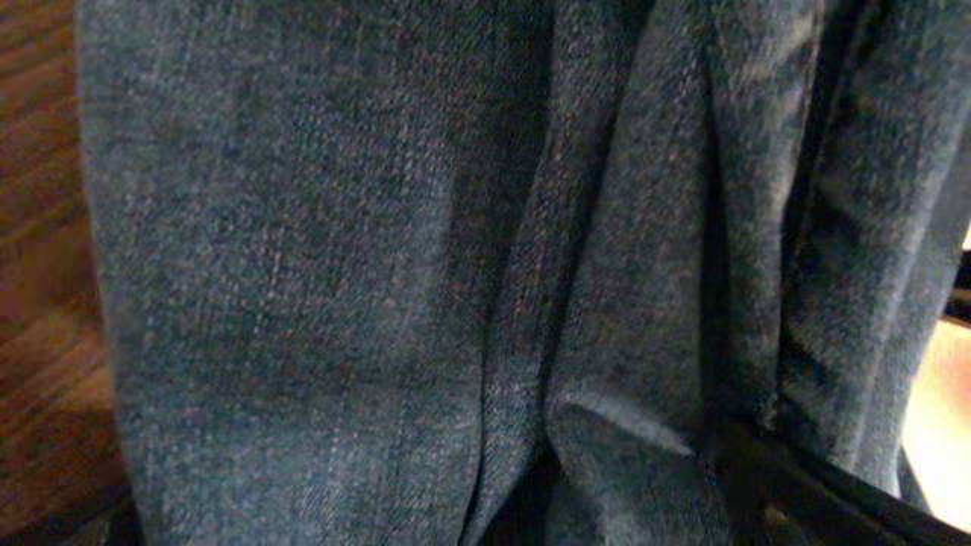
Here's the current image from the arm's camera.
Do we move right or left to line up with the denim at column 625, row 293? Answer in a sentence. To center on the denim at column 625, row 293, the arm must translate right.
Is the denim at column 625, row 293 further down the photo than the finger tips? No.
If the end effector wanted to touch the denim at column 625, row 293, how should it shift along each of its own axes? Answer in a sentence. It's 2.6 cm to the right, 3.0 cm up and 0.8 cm forward in the gripper's frame.
